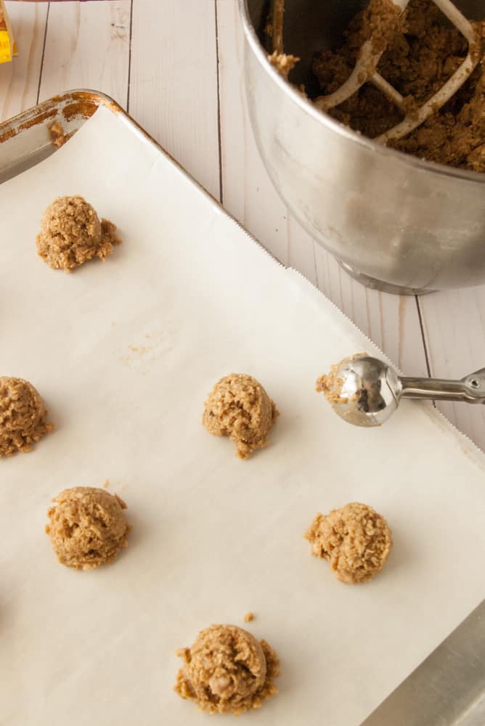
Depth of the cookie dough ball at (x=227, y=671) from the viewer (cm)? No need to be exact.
Measured from the camera, the cookie dough ball at (x=227, y=671) is 49 centimeters away.
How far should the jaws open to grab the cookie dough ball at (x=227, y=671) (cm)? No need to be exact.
Width-wise, the cookie dough ball at (x=227, y=671) comes in at 5 centimeters.
